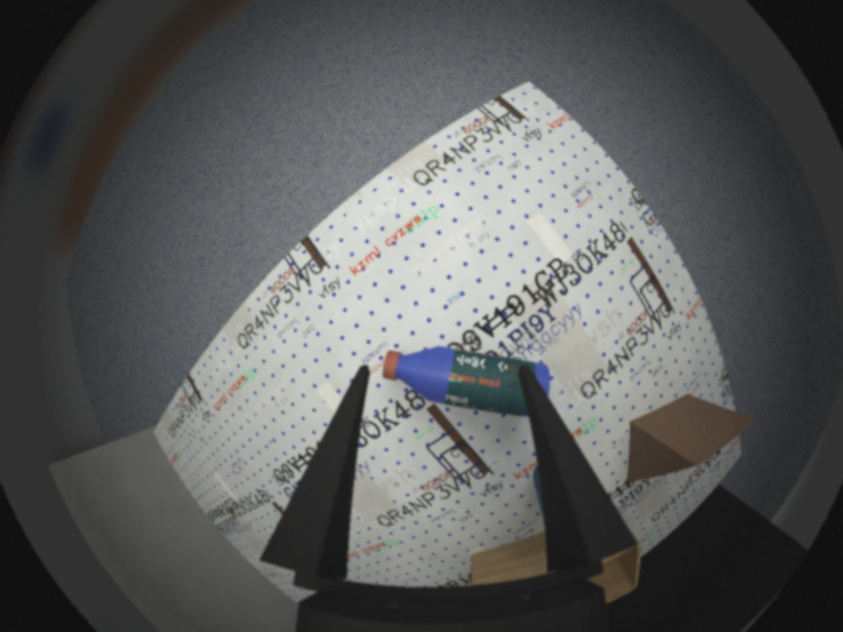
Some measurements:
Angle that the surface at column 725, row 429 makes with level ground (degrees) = 90
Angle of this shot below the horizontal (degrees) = 83
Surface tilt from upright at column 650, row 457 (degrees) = 0
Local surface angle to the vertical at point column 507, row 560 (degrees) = 0
